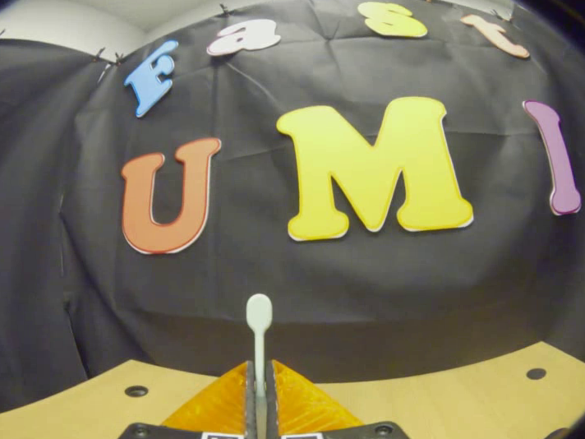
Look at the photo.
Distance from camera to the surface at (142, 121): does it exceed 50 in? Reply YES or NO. NO
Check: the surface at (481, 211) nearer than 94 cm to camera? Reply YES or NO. YES
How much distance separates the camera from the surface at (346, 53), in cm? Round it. It's 56 cm away.
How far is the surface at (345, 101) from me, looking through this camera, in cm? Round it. Maybe 53 cm.
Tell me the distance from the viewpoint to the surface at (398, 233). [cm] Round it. 47 cm or so.
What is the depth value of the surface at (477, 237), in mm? Roughly 417 mm from the viewpoint.
